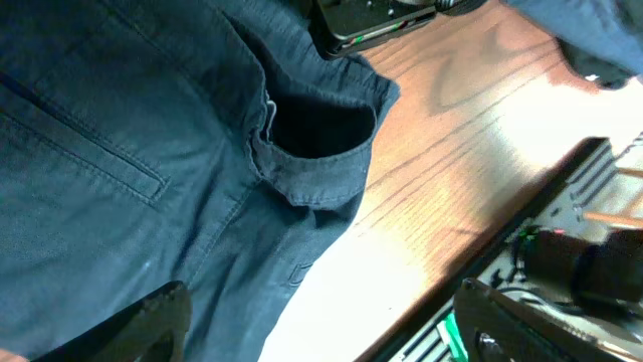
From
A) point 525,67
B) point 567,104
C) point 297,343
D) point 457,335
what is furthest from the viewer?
point 567,104

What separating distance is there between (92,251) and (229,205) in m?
0.085

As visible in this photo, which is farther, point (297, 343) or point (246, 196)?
point (297, 343)

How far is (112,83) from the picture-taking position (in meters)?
0.192

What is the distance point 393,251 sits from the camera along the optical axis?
0.325 metres

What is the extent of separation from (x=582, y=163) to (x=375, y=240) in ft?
1.019

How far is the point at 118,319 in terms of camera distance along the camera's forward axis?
0.068m

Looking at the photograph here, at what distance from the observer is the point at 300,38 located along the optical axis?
250 millimetres

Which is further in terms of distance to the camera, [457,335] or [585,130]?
[585,130]

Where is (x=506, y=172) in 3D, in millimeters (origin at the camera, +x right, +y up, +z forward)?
(214, 11, 380)

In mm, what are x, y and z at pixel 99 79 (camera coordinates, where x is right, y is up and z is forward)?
(-132, 60, 190)

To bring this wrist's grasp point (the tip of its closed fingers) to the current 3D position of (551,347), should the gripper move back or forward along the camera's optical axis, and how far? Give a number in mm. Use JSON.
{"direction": "back", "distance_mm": 36}

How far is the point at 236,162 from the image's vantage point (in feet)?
0.738

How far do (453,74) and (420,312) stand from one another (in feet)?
0.815

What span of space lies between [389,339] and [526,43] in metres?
0.360

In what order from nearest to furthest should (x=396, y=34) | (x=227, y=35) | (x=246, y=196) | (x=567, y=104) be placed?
1. (x=396, y=34)
2. (x=227, y=35)
3. (x=246, y=196)
4. (x=567, y=104)

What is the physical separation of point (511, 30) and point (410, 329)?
0.339 m

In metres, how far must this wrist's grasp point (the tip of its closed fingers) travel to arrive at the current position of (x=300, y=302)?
0.209

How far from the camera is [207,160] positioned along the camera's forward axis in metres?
0.218

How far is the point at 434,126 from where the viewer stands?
1.072ft

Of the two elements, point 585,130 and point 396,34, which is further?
point 585,130

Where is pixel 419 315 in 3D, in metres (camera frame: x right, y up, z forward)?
(0.100, -0.140, 0.341)

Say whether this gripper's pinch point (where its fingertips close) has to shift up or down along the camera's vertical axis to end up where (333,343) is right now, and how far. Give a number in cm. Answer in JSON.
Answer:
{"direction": "down", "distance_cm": 12.0}

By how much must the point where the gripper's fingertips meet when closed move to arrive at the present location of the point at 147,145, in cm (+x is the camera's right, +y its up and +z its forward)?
(-10.9, 5.6, 10.5)

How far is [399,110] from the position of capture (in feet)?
1.009

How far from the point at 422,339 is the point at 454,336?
0.112ft

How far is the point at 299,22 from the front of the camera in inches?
9.76
